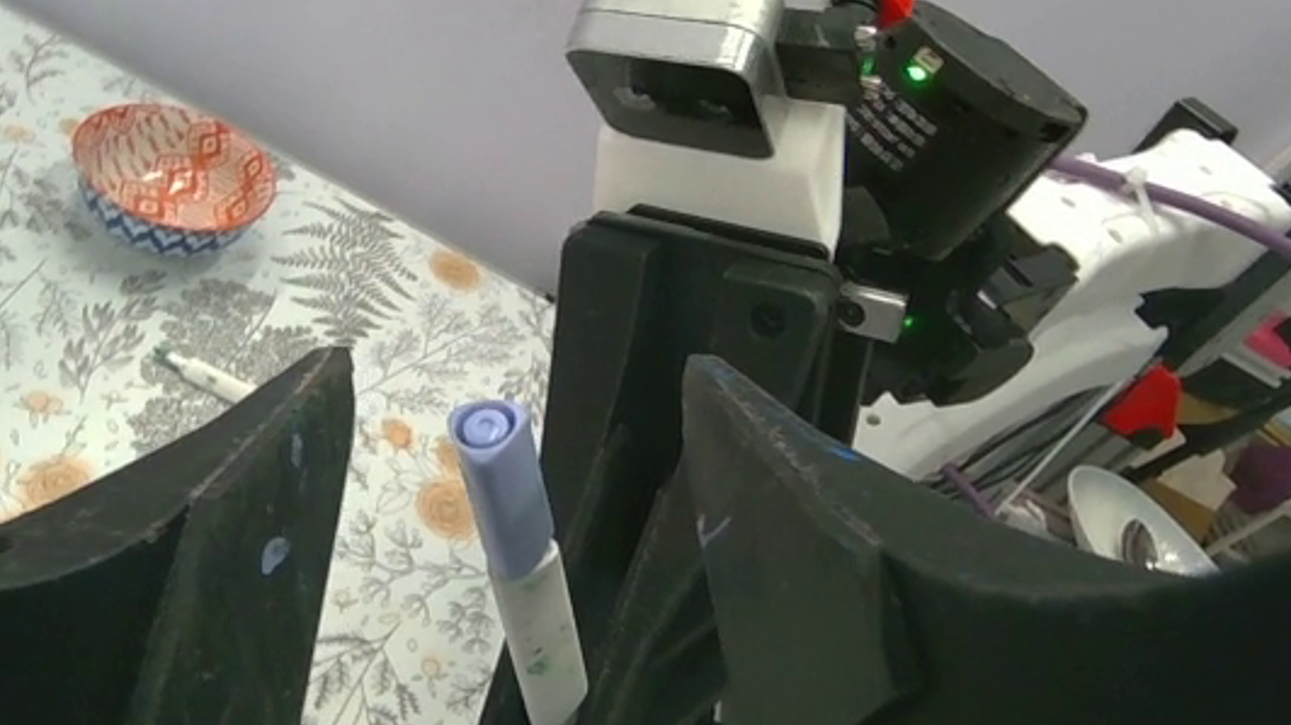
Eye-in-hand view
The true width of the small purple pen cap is 0.012 metres.
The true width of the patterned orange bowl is 0.112 metres.
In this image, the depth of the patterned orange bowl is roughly 0.608 metres.
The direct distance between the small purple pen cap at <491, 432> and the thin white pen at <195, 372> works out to 0.421 metres.
